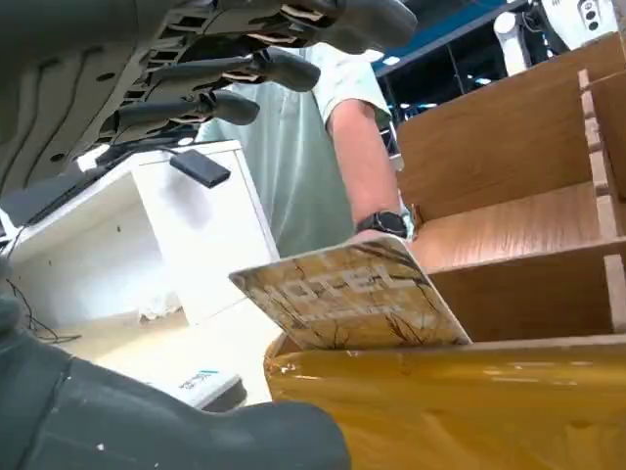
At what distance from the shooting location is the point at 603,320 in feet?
0.383

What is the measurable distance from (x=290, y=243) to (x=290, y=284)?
739 millimetres

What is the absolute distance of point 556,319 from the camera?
0.123 metres

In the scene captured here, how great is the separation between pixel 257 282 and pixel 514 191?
0.191 m

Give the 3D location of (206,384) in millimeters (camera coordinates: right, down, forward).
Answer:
(-63, 89, 251)

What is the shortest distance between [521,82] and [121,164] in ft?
1.634

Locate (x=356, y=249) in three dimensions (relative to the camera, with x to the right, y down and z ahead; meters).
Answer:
(0.010, 0.003, 0.094)

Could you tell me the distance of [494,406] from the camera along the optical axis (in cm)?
9.6

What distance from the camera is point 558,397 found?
8.8cm

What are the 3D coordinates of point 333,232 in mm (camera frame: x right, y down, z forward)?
(39, -5, 838)

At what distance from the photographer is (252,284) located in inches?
4.51

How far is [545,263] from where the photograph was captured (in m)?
0.118

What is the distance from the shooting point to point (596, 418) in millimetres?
86

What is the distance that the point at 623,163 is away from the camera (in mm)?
190

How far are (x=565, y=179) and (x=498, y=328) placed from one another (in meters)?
0.146

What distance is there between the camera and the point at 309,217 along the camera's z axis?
0.838 m

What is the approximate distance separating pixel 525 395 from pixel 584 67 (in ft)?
0.630
